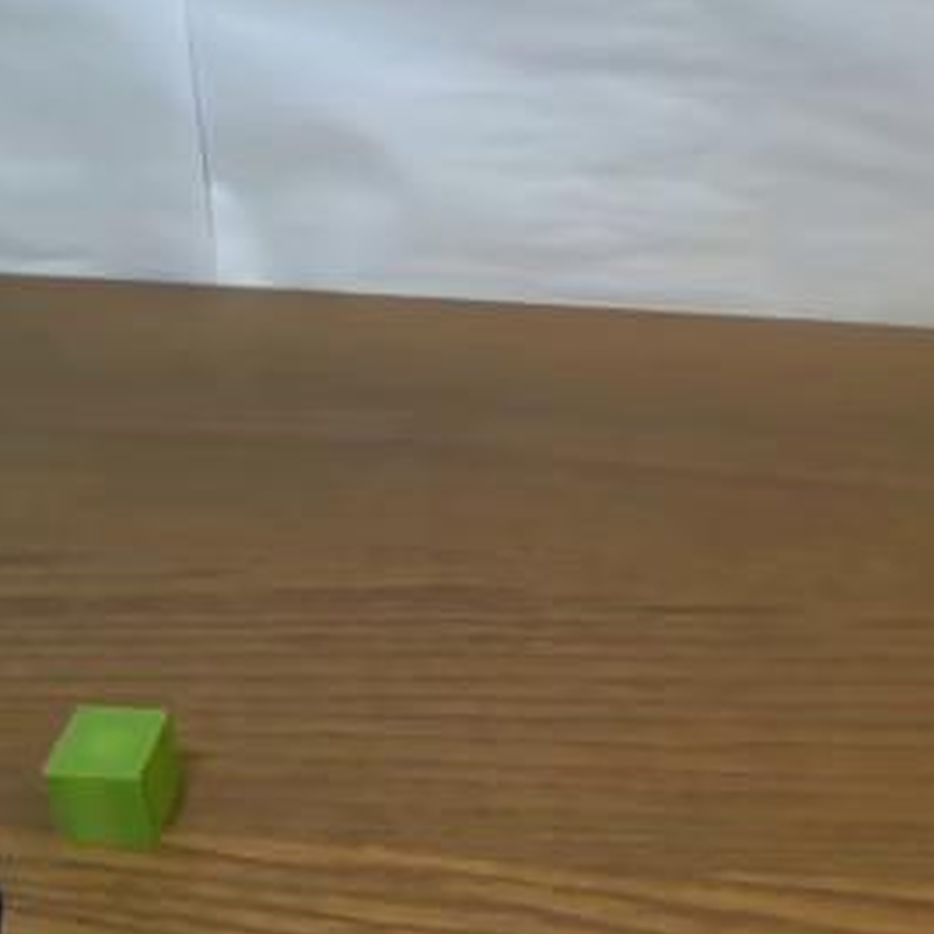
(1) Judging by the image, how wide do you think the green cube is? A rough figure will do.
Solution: 35 millimeters.
